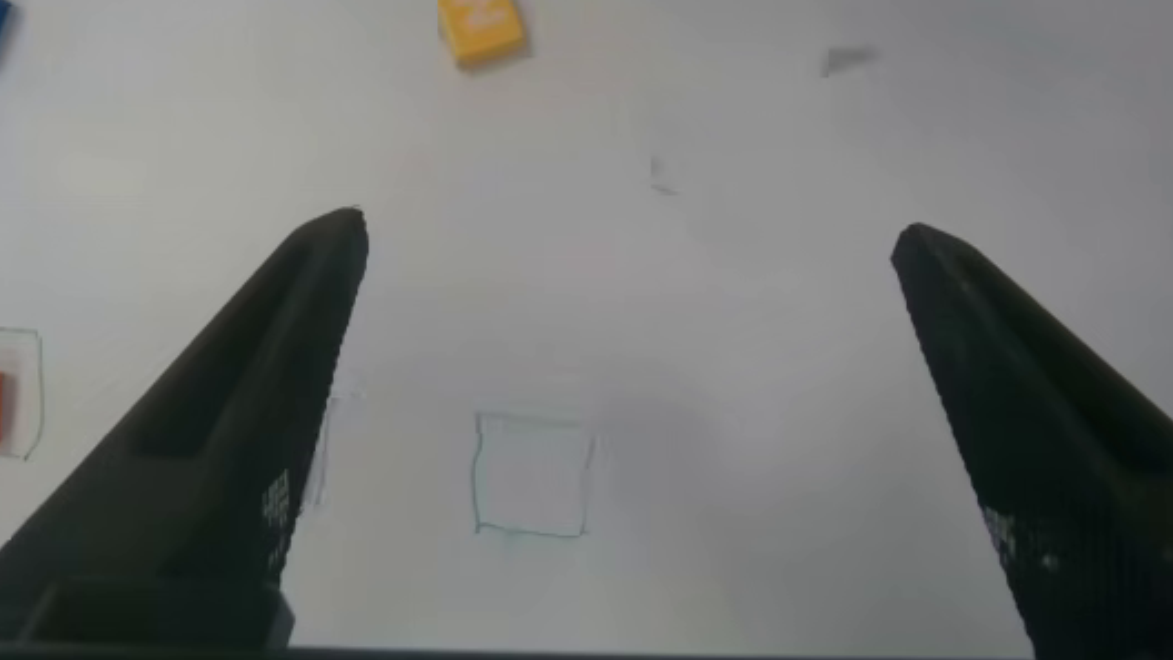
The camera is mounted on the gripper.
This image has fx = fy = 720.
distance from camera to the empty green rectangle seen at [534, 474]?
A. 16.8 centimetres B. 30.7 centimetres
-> B.
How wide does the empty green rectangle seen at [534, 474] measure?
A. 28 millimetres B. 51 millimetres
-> B.
